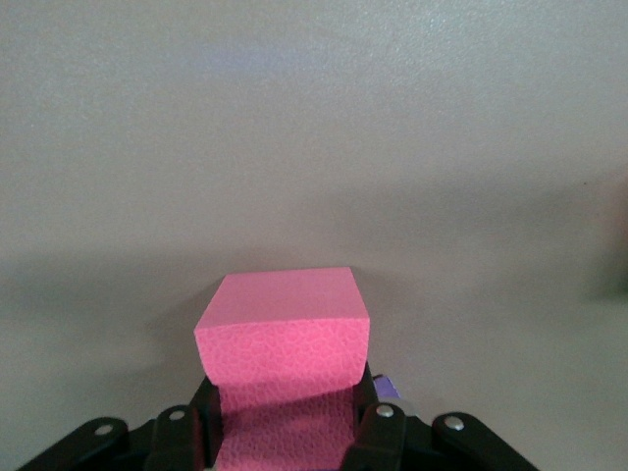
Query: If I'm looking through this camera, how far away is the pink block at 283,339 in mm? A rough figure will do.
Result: 126 mm.
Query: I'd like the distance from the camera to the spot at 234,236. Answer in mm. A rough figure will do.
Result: 176 mm.
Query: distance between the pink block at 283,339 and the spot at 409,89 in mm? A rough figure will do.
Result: 120 mm.
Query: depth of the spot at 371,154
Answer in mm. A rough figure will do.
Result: 173 mm.
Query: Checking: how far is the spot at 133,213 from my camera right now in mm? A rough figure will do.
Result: 169 mm.
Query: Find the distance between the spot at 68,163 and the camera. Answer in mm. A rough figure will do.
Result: 161 mm.
